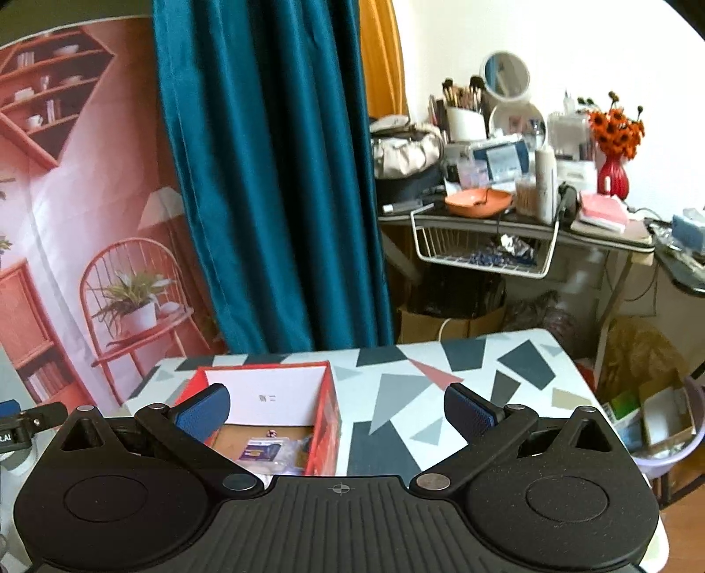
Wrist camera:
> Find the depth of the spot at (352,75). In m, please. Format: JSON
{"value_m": 0.649}
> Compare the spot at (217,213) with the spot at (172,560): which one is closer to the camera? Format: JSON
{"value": "spot at (172,560)"}
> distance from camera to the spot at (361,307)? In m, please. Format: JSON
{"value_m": 0.871}
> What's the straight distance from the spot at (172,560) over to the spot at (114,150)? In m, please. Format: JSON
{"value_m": 1.267}
